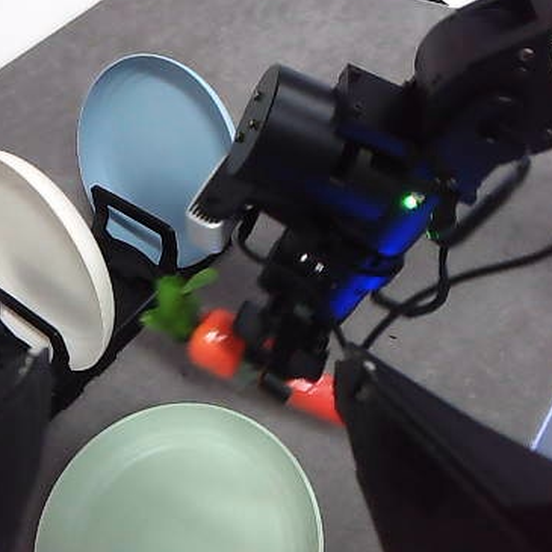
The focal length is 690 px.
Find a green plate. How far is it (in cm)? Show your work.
Pixel: (186, 496)
Opposite edges: (49, 497), (313, 497)
Span in the image = 313 − 49 = 264 px
Physical span ≈ 19.3 cm
Distance = focal length × physical span / span in the image = 690 × 19.3 / 264 = 50.4 cm
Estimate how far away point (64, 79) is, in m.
0.944
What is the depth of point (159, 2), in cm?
106.3
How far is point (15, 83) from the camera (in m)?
0.950
